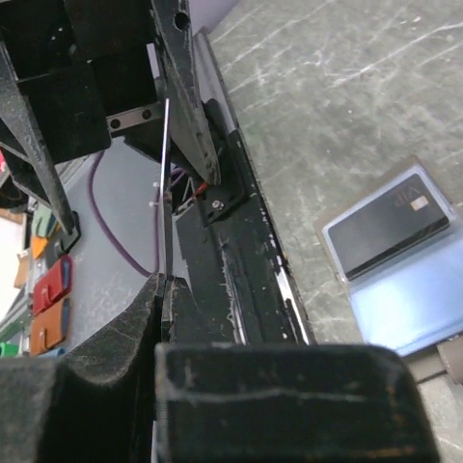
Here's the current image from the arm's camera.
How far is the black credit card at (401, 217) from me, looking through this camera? Somewhere near 0.323 m.
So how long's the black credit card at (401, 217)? 0.086 m, roughly.
